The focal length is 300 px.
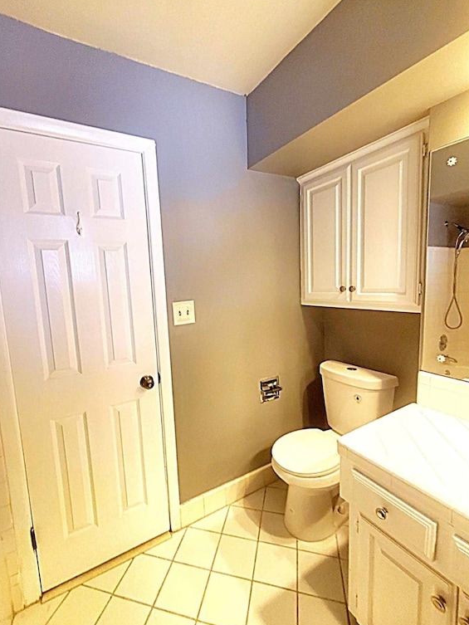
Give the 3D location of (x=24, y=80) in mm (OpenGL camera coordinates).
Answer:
(-809, 891, -1092)

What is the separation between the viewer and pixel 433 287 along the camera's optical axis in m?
1.29

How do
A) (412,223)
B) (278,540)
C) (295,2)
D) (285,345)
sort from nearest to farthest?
(295,2) < (412,223) < (278,540) < (285,345)

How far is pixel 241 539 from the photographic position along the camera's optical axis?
5.29 ft

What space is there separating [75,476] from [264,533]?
1.05m

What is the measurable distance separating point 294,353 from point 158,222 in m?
1.21

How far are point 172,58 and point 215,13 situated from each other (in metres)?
0.30

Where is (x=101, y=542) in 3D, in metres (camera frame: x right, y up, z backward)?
(-0.65, -1.12, -1.45)

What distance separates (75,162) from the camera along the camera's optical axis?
122 cm

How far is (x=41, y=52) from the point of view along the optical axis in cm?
111

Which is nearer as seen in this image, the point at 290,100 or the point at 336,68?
the point at 336,68

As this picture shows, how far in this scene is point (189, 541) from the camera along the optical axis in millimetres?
1604

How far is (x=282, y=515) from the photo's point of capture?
1.77 metres

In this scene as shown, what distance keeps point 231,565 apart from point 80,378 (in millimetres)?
1161

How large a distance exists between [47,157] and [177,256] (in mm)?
670

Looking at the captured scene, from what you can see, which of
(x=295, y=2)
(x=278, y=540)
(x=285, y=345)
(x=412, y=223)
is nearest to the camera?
(x=295, y=2)

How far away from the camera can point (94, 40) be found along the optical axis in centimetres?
118

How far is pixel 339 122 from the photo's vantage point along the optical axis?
1.24m

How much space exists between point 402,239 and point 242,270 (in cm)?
81

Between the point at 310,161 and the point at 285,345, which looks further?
the point at 285,345

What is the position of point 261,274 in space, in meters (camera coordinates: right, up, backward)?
(0.16, 0.24, -1.82)

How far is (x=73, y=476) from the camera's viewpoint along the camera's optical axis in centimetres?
134

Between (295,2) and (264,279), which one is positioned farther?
(264,279)
